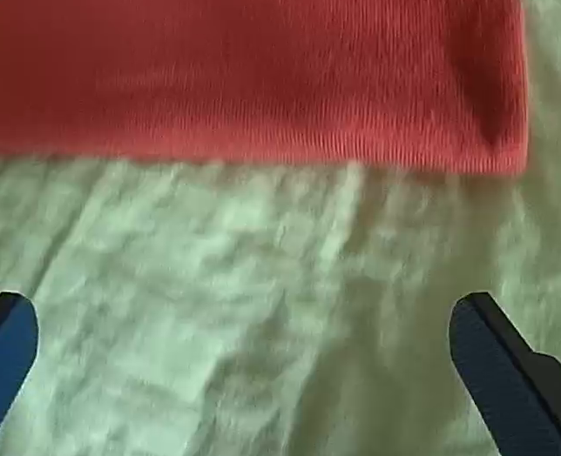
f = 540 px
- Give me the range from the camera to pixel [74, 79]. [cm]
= 19.7
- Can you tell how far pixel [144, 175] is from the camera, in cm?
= 20.9
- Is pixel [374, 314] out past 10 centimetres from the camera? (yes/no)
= Yes.
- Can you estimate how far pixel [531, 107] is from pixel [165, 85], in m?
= 0.137
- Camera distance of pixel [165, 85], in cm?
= 18.5
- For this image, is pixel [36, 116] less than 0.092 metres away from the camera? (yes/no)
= No.
